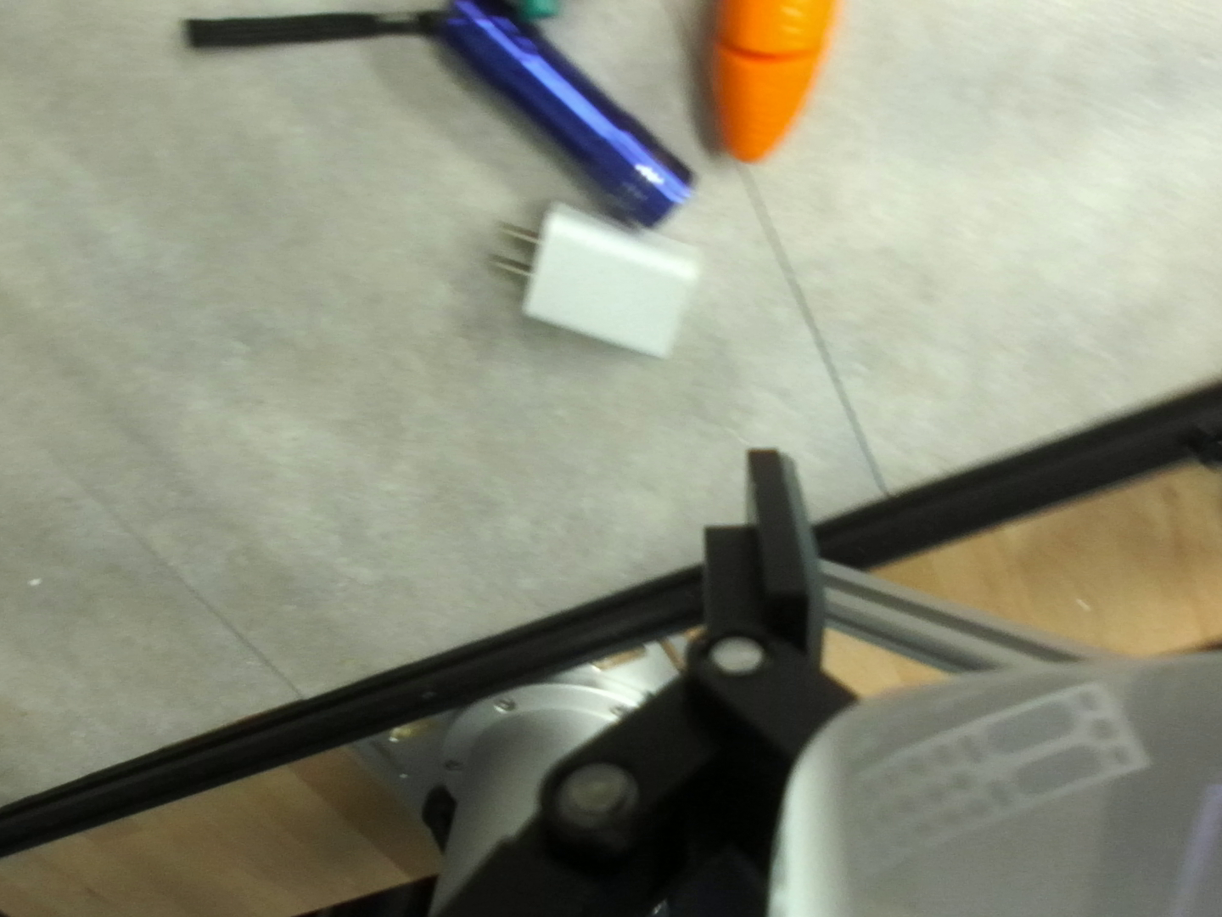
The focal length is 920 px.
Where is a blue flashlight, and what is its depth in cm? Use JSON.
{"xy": [553, 93], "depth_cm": 28.1}
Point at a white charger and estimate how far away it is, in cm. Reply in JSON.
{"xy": [608, 280], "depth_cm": 31.0}
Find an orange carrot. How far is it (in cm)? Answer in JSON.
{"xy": [772, 77], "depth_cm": 27.0}
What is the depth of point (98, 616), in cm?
41.9
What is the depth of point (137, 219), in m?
0.32
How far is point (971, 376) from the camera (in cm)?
36.0
